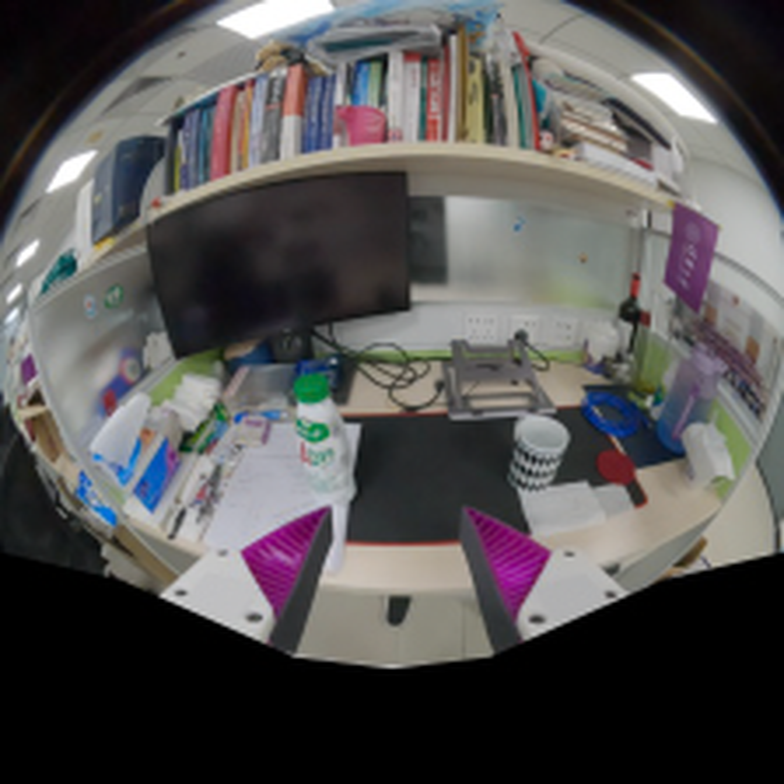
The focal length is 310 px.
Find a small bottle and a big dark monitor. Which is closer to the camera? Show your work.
Small bottle: pixel (323, 449), depth ≈ 35.7 cm
Big dark monitor: pixel (264, 260), depth ≈ 53.4 cm
Comparison: 35.7 < 53.4
Closer to the camera: small bottle
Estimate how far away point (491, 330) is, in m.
0.74
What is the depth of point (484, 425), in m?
0.57
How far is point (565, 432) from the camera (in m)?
0.40
